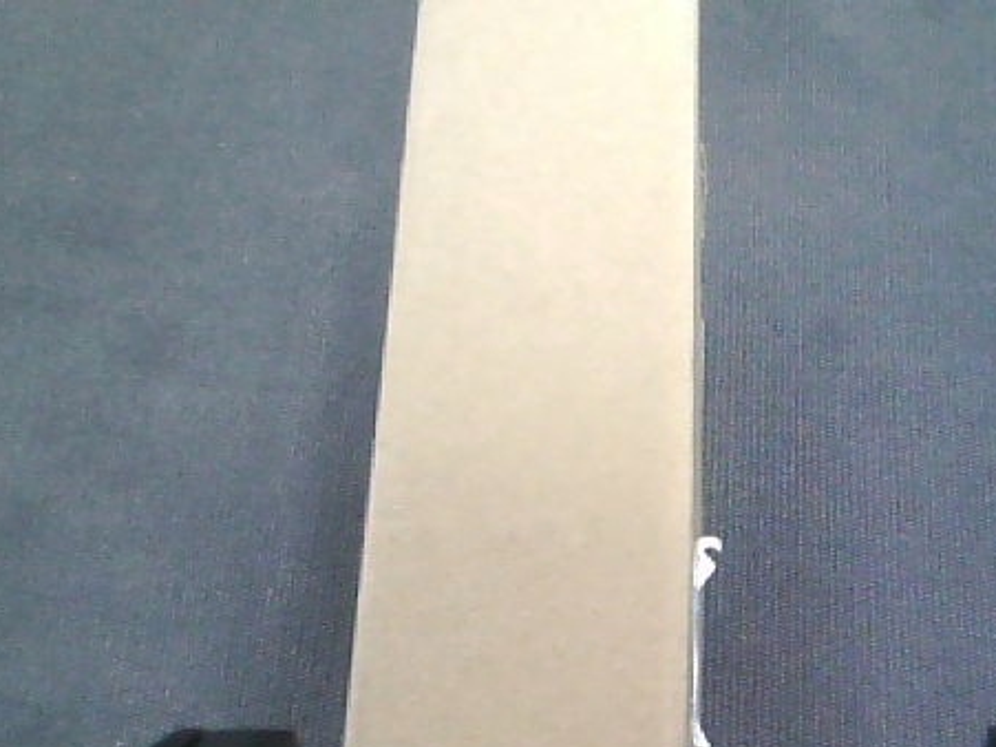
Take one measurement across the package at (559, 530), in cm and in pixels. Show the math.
Actual size ≈ 5.3 cm
Edge pixels: (367, 529), (692, 531)
Apparent size = √((692 − 367)² + (531 − 529)²) = 325 px
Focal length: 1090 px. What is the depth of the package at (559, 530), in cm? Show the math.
Distance = focal length × actual size / apparent size = 1090 × 5.3 / 325 = 17.8 cm
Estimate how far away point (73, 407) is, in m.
0.35
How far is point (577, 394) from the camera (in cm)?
18.7
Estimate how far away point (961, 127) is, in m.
0.38
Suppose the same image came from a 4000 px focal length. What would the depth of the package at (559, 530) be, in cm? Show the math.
Distance = focal length × actual size / apparent size = 4000 × 5.3 / 325 = 65.2 cm
